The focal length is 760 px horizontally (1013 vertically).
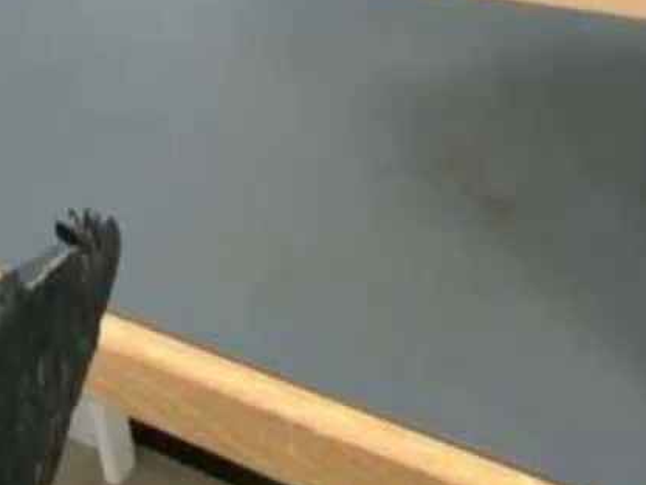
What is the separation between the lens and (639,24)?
0.527m

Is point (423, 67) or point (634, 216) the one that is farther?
point (423, 67)

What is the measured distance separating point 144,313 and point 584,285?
172 mm

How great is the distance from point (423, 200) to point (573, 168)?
8.0cm

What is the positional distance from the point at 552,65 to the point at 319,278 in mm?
240

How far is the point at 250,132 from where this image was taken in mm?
405

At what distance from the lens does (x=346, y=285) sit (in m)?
0.299

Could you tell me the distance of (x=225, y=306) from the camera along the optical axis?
0.294 metres

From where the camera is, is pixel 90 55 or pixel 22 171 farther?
pixel 90 55

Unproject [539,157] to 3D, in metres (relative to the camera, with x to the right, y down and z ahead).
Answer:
(0.110, -0.032, 0.375)

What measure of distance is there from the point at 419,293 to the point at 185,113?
18.6 centimetres

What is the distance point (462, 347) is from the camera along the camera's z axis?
10.63 inches

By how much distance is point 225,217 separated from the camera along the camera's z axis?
0.340m

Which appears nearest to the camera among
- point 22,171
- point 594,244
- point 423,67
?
point 594,244

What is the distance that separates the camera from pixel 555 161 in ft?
1.218

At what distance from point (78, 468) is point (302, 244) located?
1.178 m

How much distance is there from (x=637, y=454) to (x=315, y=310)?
0.121 m

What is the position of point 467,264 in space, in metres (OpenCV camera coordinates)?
(0.060, 0.007, 0.307)

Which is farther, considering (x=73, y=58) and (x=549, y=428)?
(x=73, y=58)

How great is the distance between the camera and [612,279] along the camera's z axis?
29.7 centimetres

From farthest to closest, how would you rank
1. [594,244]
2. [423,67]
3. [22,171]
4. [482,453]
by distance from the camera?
[423,67] → [22,171] → [594,244] → [482,453]

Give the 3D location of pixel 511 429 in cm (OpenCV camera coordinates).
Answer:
(6.1, 4.5, 24.0)

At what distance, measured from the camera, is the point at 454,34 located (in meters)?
0.516
